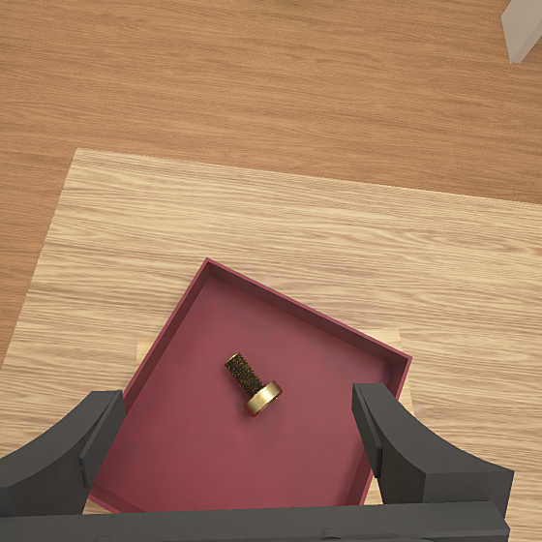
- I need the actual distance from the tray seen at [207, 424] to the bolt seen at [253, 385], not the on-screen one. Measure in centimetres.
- It's about 5.8cm.
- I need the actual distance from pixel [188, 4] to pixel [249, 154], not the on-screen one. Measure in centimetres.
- It's about 87.3cm.
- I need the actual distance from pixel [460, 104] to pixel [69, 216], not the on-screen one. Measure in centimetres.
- It's about 178.7cm.
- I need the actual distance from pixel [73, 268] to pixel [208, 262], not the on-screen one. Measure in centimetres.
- It's about 15.1cm.
